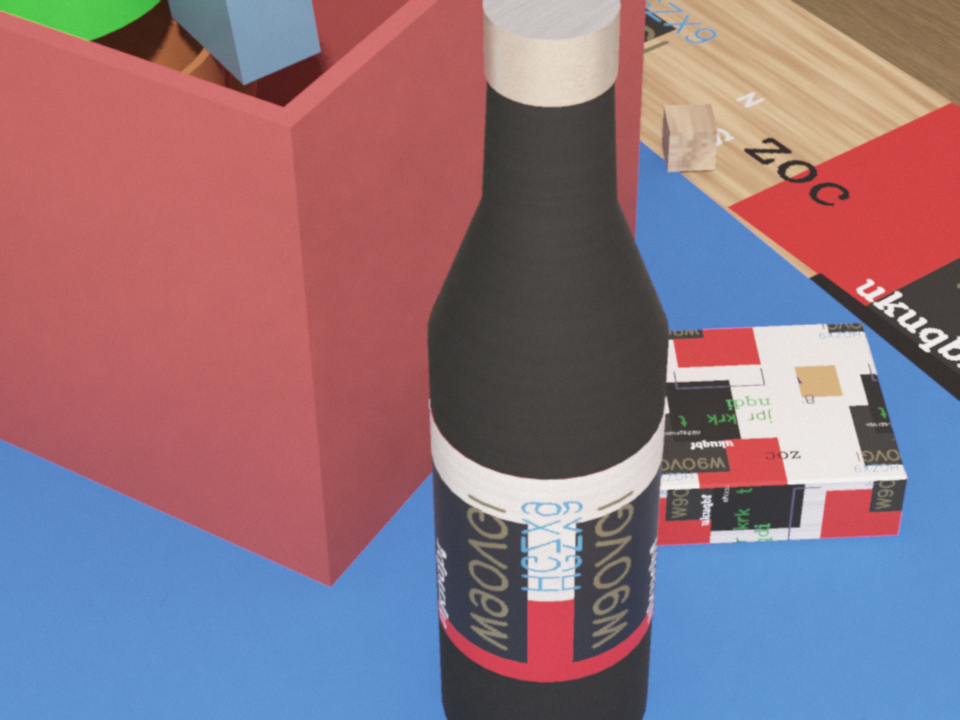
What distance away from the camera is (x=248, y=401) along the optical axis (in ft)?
1.99

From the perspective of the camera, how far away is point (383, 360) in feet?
2.03

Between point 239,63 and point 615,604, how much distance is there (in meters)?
0.22

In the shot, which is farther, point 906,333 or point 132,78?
point 906,333

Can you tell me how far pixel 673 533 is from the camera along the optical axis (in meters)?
0.65

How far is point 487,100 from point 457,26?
125mm

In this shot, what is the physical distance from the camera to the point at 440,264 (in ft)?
2.07

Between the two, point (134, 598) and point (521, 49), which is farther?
point (134, 598)

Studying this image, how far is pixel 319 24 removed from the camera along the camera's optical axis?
77.9cm

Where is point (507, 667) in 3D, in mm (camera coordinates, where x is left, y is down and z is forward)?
(-7, 82, 557)

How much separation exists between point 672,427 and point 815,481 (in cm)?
4.8

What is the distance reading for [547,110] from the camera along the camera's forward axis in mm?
457

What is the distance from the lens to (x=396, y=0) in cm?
75.2

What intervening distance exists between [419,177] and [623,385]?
128 mm

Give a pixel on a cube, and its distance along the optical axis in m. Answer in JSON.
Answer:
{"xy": [689, 137], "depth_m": 0.790}

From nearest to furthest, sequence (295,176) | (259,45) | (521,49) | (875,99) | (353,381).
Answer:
(521,49)
(295,176)
(353,381)
(259,45)
(875,99)

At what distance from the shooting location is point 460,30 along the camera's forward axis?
59.1 cm

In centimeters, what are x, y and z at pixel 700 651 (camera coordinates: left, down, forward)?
(-6.5, 8.6, 61.8)
